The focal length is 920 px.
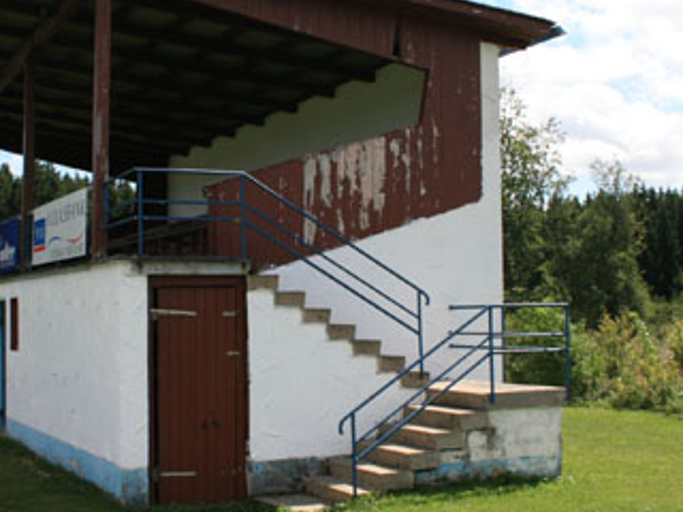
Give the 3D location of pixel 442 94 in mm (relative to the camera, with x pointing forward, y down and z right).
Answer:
(14020, -2426, 1504)

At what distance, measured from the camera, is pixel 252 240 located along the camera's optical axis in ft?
39.2

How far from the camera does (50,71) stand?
17.4 m

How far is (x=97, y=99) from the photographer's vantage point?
11.2 meters

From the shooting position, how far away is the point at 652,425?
17237mm

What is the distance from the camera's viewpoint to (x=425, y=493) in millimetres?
10532

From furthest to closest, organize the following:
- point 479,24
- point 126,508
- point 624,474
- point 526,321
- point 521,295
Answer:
point 521,295 → point 526,321 → point 479,24 → point 624,474 → point 126,508

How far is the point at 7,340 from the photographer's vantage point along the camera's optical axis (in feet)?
52.1

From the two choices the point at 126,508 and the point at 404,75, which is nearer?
the point at 126,508

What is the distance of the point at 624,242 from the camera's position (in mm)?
55126

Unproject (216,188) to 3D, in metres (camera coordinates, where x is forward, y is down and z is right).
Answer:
(12.34, -0.91, -1.69)

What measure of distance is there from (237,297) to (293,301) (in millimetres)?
724

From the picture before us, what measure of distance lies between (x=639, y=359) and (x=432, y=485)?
12.2 meters

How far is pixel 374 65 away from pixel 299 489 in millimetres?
7864

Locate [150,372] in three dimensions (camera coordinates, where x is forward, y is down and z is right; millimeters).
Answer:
(10305, 1309, -2155)

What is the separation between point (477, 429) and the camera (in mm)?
11231

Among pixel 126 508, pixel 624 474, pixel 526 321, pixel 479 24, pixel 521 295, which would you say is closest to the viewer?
pixel 126 508

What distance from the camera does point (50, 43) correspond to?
15275 millimetres

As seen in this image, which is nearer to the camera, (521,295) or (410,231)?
(410,231)

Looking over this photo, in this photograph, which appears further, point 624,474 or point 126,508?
point 624,474

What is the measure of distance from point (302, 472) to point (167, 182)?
605 inches

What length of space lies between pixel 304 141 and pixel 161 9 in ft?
17.4

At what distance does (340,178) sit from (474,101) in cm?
278
